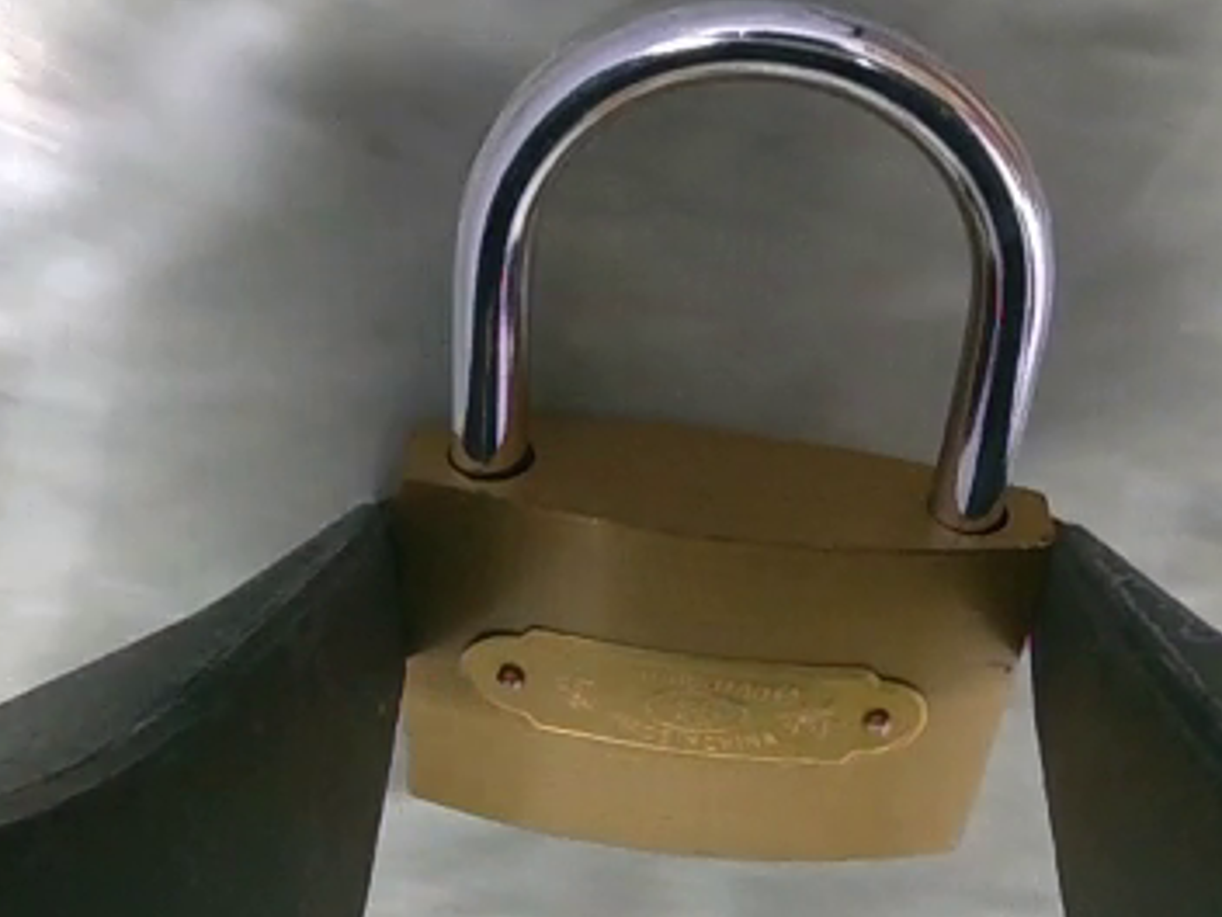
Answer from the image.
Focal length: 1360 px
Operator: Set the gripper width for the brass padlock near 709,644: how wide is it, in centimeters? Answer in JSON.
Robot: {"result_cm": 5.6}
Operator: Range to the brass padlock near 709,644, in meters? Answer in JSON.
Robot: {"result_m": 0.141}
